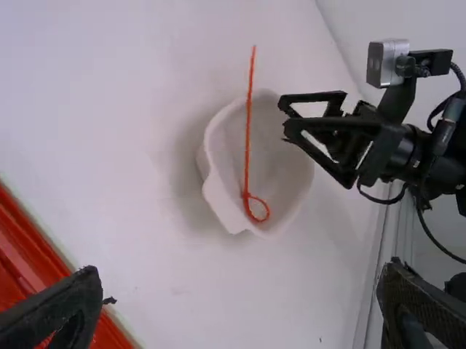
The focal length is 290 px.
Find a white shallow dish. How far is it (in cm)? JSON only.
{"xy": [280, 169], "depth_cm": 40.7}
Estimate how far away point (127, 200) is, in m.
0.236
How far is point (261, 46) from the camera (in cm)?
48.4
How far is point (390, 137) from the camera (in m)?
0.236
